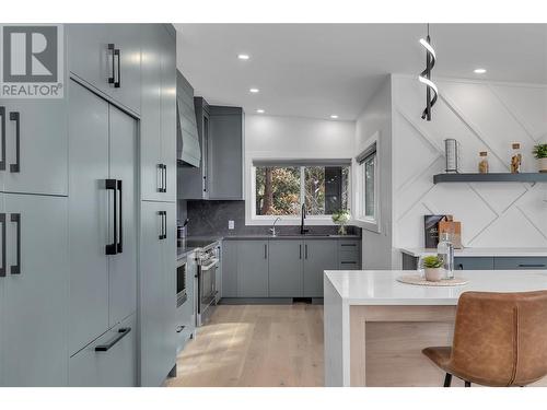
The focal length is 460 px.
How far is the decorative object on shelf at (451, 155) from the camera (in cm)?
409.0
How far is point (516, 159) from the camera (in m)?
4.160
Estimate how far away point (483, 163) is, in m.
4.145
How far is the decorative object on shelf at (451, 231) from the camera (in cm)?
413.7
